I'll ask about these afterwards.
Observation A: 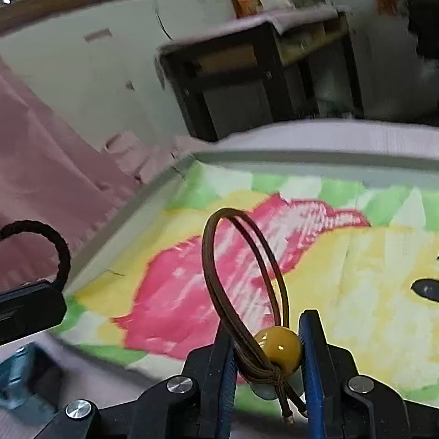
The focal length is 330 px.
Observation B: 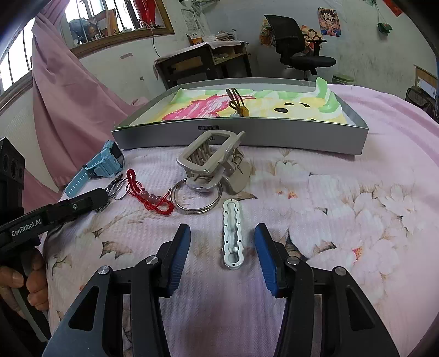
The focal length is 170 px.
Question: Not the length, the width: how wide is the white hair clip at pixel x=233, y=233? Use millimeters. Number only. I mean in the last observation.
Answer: 12

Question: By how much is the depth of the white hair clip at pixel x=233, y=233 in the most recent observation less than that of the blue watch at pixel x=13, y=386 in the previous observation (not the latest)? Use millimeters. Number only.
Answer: 24

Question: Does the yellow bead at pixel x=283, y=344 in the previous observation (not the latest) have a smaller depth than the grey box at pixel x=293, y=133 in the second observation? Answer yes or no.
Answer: yes

